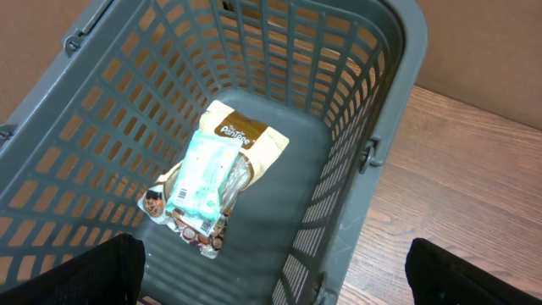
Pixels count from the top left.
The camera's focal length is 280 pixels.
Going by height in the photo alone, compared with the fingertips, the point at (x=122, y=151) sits higher.
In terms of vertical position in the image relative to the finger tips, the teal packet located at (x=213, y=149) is further up.
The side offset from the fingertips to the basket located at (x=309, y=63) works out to 4.9 cm to the right.
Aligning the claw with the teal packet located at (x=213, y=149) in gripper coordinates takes 8.8 cm to the left and 10.6 cm down.
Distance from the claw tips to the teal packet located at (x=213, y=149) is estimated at 33.5 cm.
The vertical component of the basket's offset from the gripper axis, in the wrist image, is 1.9 cm up.
